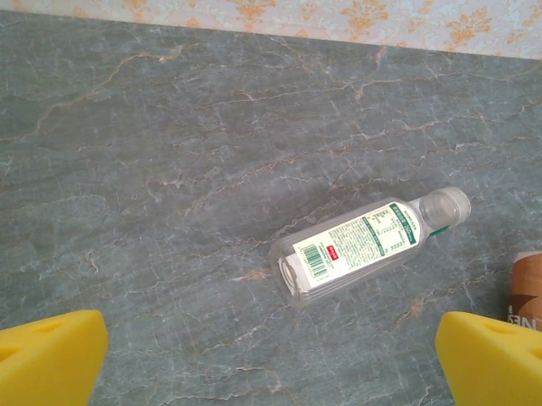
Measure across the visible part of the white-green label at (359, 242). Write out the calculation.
Physical size ≈ 3.9 cm
Opposite edges: (350, 220), (368, 264)
Size in the image = √((368 − 350)² + (264 − 220)²) = 48 px
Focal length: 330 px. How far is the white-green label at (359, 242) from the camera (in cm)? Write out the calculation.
Depth = focal length × physical size / size in the image = 330 × 3.9 / 48 = 26.8 cm
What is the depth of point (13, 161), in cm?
33.5
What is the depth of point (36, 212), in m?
0.32
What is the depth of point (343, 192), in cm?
36.7
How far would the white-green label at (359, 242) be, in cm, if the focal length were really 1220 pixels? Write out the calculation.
Depth = focal length × physical size / size in the image = 1220 × 3.9 / 48 = 99.1 cm
